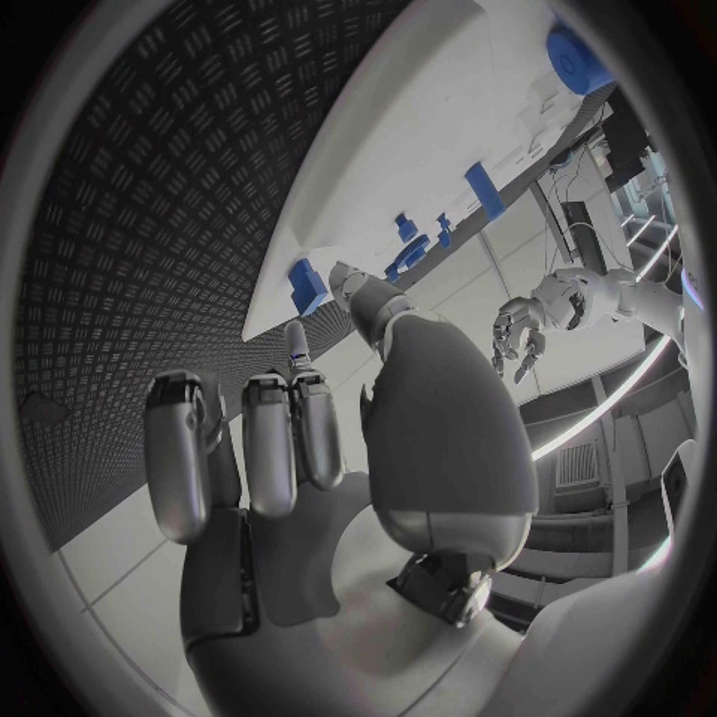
* **distance camera to the spot at pixel (438,299):** 1.63 meters
* **greater camera distance (the spot at pixel (350,404), the spot at pixel (278,338)):** The spot at pixel (350,404)
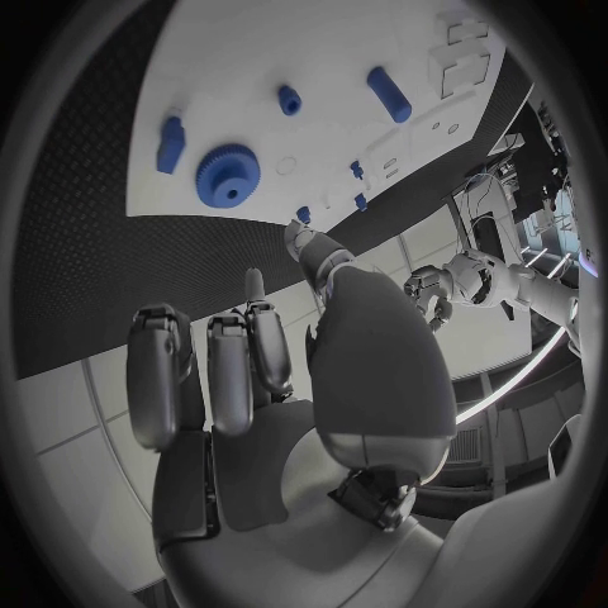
* **distance camera to the spot at pixel (323,139):** 0.15 meters
* **greater camera distance (the spot at pixel (213,288), the spot at pixel (373,145)):** The spot at pixel (213,288)
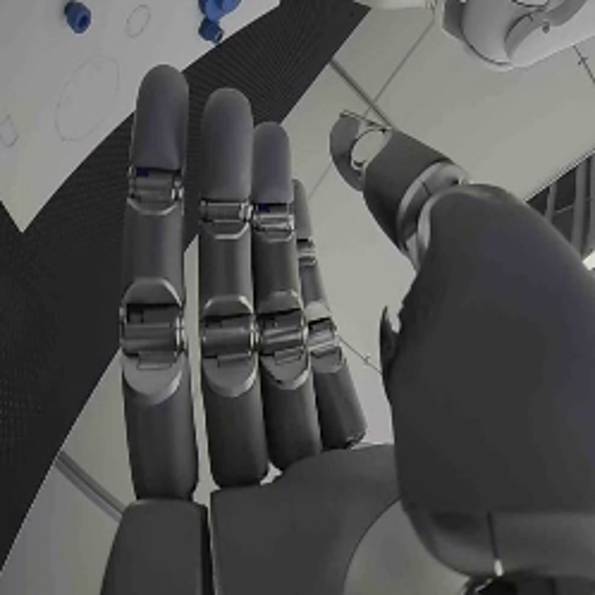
* **distance camera to the spot at pixel (481,84):** 1.29 meters
* **greater camera distance (the spot at pixel (469,127), the spot at pixel (264,37)):** The spot at pixel (469,127)
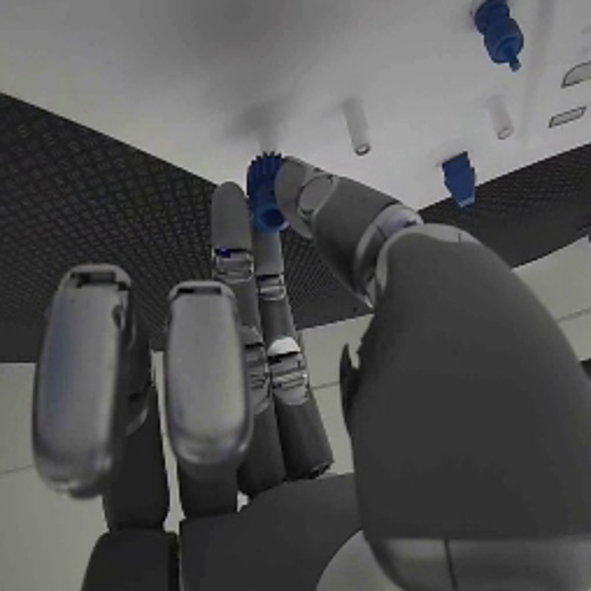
* **distance camera to the spot at pixel (399,152):** 0.18 meters
* **greater camera distance (the spot at pixel (103,175), the spot at pixel (403,70)):** The spot at pixel (103,175)
